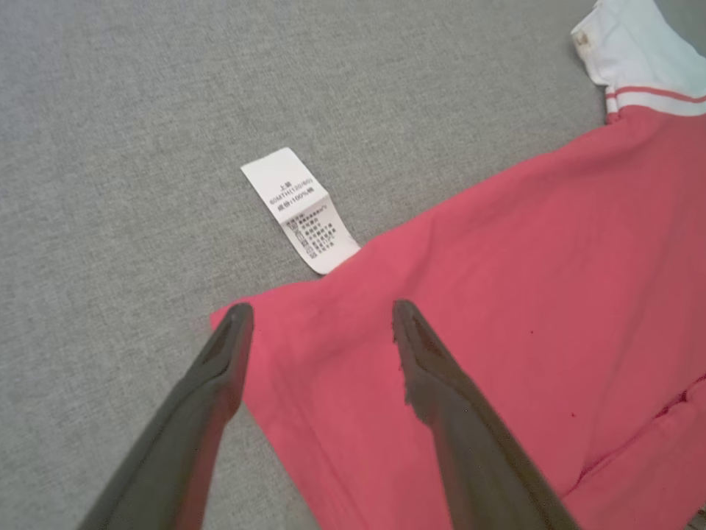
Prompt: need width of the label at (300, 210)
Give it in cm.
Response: 2.6 centimetres

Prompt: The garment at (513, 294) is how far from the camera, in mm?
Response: 174 millimetres

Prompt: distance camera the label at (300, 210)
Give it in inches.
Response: 6.2 inches

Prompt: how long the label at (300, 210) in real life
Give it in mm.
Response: 60 millimetres

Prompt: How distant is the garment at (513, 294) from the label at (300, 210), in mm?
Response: 111 millimetres

